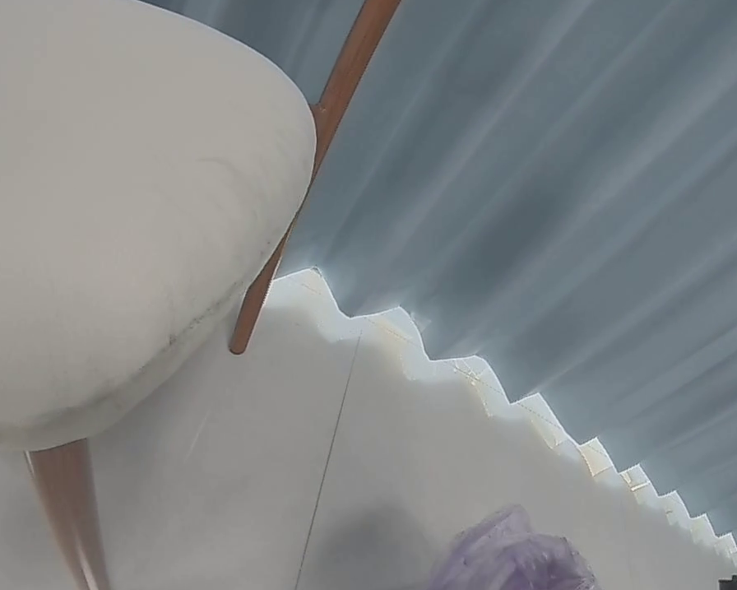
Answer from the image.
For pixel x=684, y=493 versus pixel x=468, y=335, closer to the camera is pixel x=468, y=335.
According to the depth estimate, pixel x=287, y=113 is 26.4 cm from the camera.
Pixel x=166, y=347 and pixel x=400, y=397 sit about 67.5 cm from each other.
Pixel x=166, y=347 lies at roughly 12.2 cm from the camera.
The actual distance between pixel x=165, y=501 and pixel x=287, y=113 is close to 44.7 cm.
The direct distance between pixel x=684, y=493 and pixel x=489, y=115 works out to 115.4 cm.
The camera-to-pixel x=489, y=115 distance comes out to 53.7 cm.
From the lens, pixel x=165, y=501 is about 44.6 cm away.
